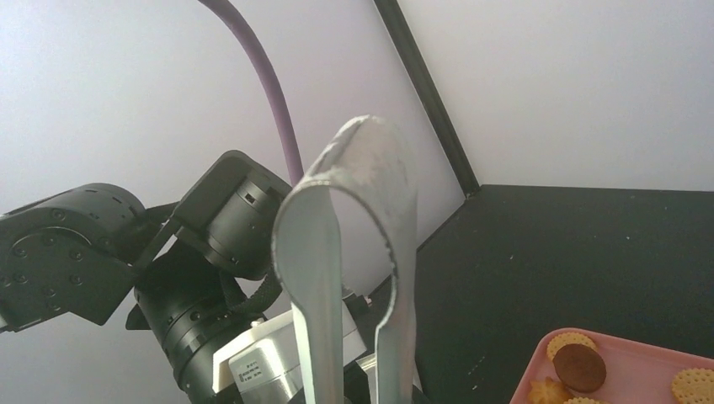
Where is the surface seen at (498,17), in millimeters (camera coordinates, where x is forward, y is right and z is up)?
(582, 233, 299)

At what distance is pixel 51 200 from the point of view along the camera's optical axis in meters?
0.194

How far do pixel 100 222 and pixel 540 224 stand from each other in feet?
2.005

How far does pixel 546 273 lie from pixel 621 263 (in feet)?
0.295

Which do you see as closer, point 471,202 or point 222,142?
point 222,142

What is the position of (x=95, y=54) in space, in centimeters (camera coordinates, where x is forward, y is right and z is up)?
(50.7, -36.2, 21.0)

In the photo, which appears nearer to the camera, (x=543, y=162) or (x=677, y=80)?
(x=677, y=80)

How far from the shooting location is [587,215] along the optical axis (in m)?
0.568

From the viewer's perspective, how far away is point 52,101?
0.489 metres

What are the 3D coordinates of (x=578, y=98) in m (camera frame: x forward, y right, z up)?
(0.568, 0.354, 0.165)

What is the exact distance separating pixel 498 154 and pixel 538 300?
1.217 feet

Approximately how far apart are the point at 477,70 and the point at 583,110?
0.195 metres

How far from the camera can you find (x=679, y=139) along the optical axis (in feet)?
1.637

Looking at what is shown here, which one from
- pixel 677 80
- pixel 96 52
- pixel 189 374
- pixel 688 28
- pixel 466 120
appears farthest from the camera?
pixel 466 120

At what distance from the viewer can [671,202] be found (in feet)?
1.655

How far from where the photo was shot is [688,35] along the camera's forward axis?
0.430m

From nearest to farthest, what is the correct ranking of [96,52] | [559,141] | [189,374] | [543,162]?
[189,374], [96,52], [559,141], [543,162]

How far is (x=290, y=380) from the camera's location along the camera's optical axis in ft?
0.410

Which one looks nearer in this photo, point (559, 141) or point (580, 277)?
point (580, 277)

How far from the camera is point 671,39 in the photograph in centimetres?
44.1

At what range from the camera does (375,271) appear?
76.2 centimetres

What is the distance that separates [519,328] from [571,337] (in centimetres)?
6.6

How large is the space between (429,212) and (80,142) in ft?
2.141
